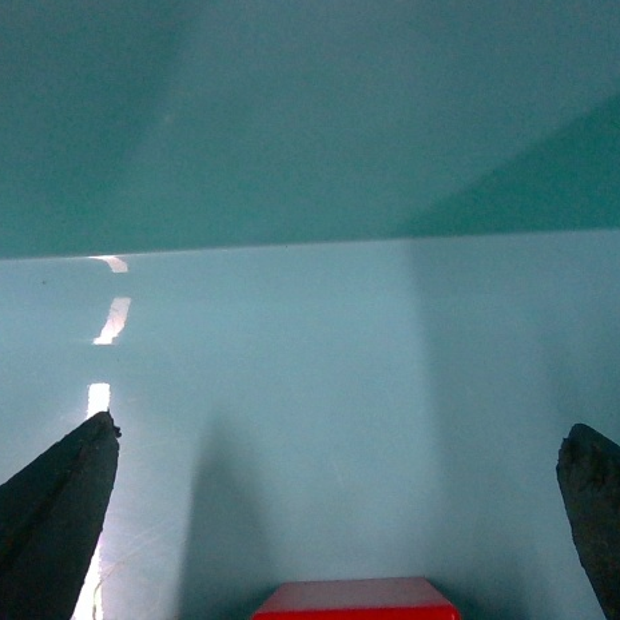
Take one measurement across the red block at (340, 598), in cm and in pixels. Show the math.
Actual size ≈ 3.1 cm
Edge pixels: (267, 598), (448, 598)
Size in pixels = 448 - 267 = 181 px
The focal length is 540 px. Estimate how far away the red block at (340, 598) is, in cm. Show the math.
Depth = focal length × actual size / size in pixels = 540 × 3.1 / 181 = 9.2 cm
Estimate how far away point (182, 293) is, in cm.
13.8
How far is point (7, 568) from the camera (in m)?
0.067
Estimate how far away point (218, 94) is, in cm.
9.3
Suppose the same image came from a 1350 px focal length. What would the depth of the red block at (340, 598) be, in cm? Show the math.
Depth = focal length × actual size / size in pixels = 1350 × 3.1 / 181 = 23.1 cm
